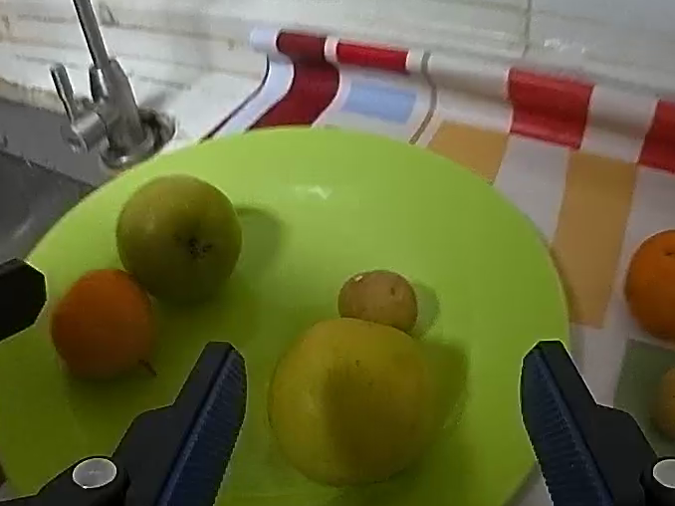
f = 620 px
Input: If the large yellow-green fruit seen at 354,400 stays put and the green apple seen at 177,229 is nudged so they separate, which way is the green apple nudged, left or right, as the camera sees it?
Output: left
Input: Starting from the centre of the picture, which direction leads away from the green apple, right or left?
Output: right
